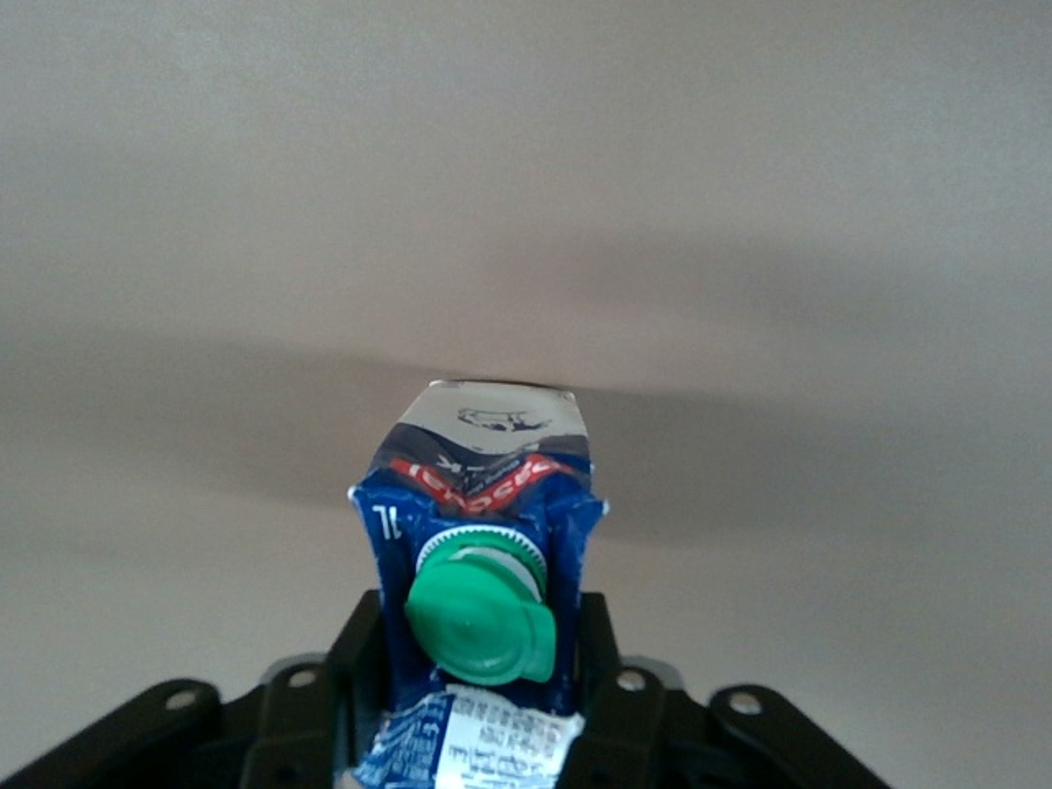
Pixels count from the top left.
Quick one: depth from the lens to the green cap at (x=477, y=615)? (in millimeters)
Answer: Around 141 millimeters.
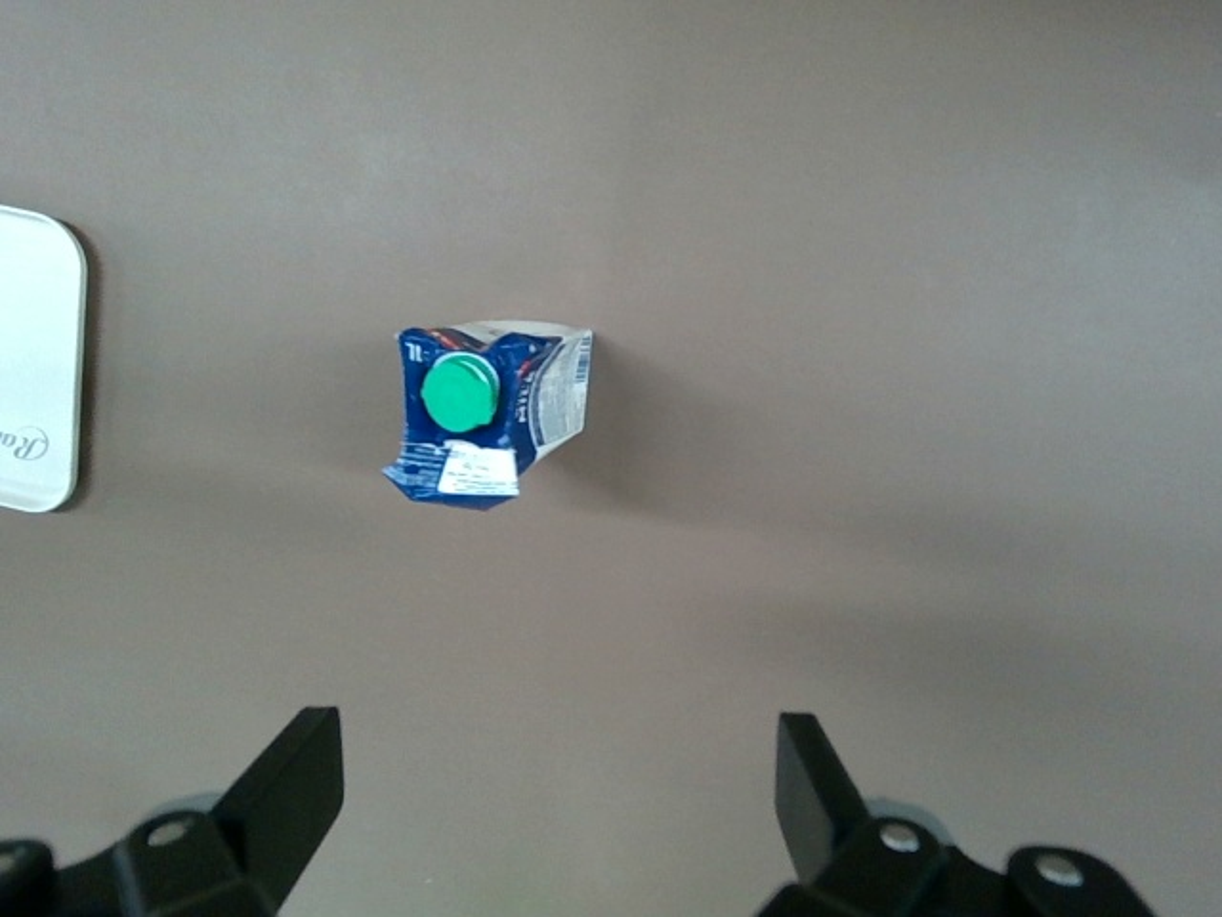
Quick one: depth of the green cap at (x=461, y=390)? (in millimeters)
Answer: Around 317 millimeters.
